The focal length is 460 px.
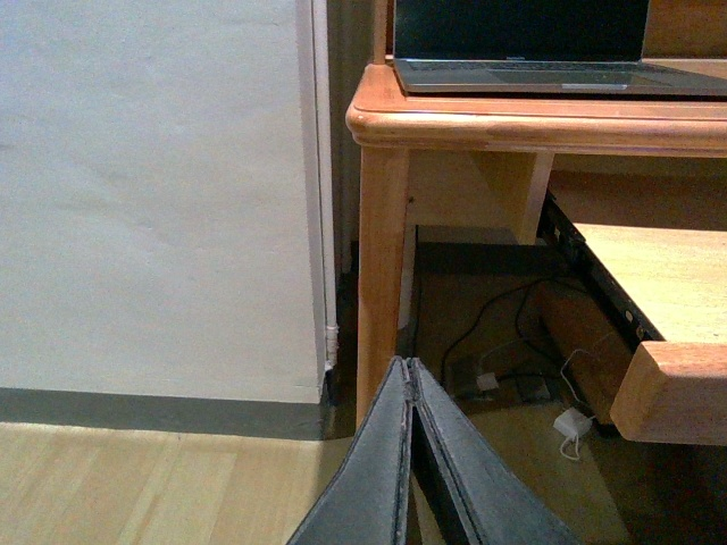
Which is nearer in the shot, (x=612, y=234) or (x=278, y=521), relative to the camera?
(x=612, y=234)

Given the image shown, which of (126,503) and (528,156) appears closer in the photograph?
(528,156)

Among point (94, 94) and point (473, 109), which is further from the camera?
point (94, 94)

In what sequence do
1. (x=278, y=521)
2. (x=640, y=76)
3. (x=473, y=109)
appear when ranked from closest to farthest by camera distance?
(x=473, y=109)
(x=640, y=76)
(x=278, y=521)

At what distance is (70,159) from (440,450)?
30.40 inches

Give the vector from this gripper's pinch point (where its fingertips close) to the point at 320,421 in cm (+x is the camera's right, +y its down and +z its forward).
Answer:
(-9.8, 28.0, 85.3)

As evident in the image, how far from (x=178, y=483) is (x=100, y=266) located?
0.45 meters

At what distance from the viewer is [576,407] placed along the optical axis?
1.06 meters

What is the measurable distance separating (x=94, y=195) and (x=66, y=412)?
543 mm

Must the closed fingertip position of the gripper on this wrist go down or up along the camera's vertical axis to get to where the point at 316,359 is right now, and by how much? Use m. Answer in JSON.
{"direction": "down", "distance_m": 0.132}

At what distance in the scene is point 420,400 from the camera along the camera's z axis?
83 mm

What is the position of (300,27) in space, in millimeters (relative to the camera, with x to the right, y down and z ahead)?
(-81, -326, 584)

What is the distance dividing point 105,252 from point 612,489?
1.04m

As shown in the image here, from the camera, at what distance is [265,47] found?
58.9 cm

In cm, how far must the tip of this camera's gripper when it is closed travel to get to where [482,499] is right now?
4.1

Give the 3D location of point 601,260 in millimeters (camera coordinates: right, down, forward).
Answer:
(160, -12, 302)

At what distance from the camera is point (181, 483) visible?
884 mm

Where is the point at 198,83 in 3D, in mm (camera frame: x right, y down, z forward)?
(-224, -266, 611)

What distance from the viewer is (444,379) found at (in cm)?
114.5

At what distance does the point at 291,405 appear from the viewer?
3.049 ft

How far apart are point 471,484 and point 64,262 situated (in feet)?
2.87

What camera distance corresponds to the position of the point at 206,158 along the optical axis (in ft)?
2.18

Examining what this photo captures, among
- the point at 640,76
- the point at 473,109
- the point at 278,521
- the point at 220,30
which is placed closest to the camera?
the point at 473,109

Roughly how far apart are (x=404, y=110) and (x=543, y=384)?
0.97 m

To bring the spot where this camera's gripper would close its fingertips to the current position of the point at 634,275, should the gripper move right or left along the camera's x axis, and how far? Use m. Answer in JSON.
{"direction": "right", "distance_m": 0.163}

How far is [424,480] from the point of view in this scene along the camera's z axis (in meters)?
0.08

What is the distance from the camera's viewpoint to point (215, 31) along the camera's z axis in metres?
0.58
